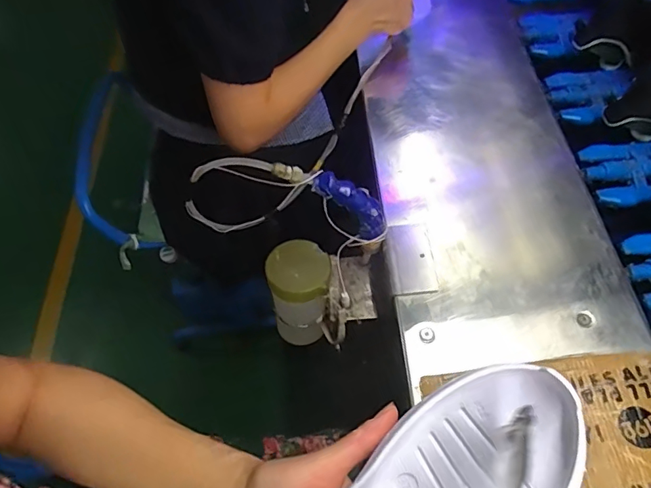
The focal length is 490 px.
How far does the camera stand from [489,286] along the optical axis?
505 millimetres

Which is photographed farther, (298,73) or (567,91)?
(567,91)

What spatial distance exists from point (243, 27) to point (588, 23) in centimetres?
47.1

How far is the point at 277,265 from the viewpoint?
540 mm

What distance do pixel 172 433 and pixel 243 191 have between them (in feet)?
2.09

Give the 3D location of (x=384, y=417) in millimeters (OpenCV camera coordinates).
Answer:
(37, 108, 305)

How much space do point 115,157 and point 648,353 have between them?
1394 mm

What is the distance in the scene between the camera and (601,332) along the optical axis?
0.47 meters

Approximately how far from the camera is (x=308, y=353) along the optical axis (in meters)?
1.30

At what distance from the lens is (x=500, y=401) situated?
282 millimetres

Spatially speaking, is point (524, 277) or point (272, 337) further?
point (272, 337)

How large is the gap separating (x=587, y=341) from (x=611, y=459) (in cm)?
10.6

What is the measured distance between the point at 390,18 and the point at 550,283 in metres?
0.39

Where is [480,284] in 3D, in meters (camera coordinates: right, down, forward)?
(0.160, 0.043, 0.506)

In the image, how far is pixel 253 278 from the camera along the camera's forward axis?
1.07 meters

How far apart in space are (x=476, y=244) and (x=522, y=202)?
0.267 feet

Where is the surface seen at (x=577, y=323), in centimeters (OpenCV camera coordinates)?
(24.5, 7.8, 47.6)

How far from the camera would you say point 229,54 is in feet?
2.33

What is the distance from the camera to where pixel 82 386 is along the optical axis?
38.5 centimetres

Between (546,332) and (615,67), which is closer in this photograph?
(546,332)

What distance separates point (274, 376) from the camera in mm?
1311

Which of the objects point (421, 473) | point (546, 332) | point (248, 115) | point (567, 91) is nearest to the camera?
point (421, 473)

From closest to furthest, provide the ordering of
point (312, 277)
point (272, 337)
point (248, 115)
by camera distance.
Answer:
point (312, 277) < point (248, 115) < point (272, 337)
